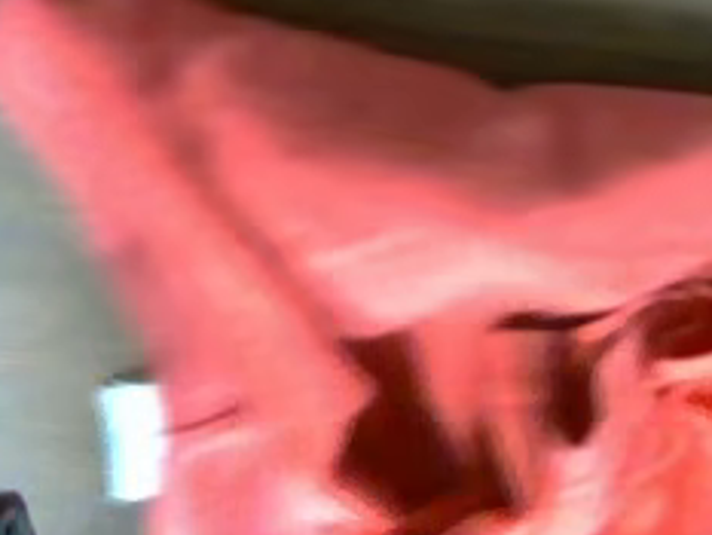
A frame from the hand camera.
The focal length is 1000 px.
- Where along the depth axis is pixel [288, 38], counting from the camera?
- 187 millimetres
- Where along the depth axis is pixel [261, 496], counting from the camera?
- 230 millimetres
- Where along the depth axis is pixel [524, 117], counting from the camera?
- 190 millimetres
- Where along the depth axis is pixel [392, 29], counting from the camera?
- 217 millimetres
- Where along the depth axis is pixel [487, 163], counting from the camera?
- 184 millimetres
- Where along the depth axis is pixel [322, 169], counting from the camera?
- 179 millimetres
